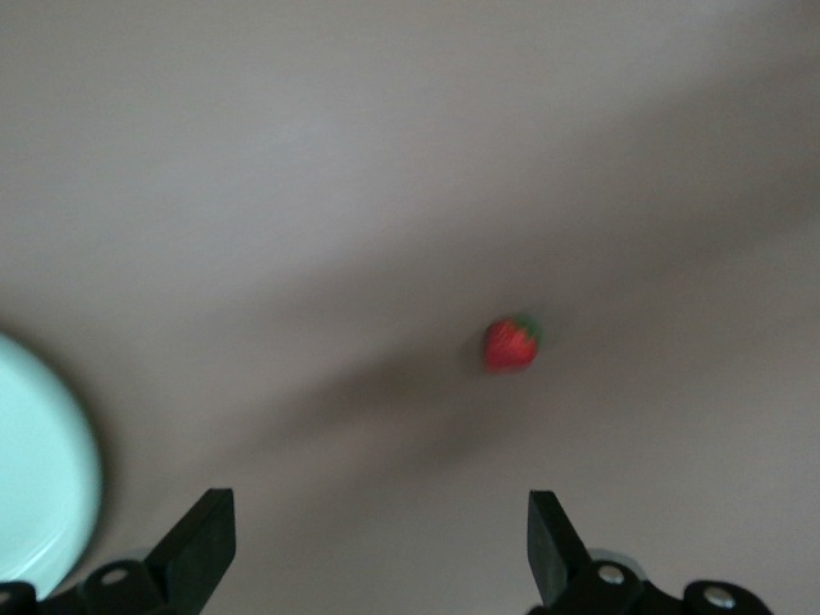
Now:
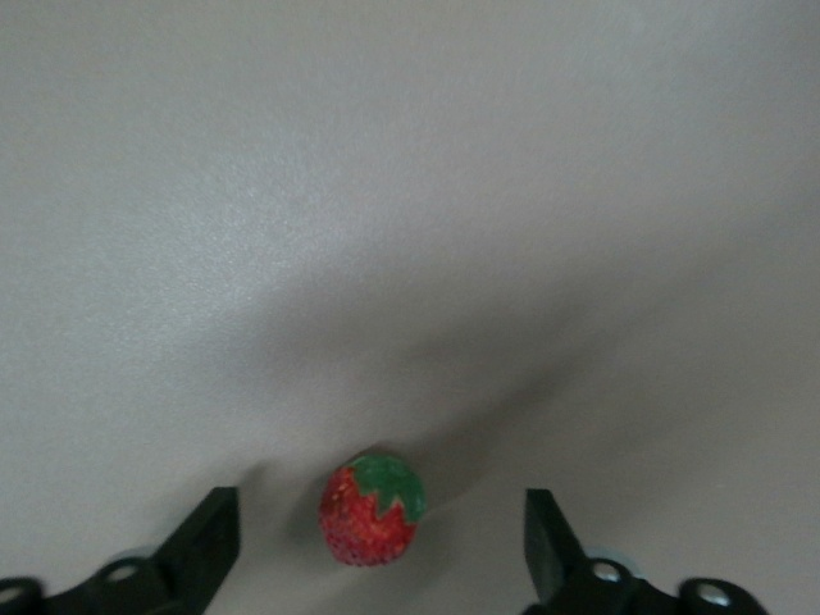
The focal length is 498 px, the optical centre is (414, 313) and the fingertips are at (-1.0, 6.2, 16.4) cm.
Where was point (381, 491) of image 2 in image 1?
[528, 327]
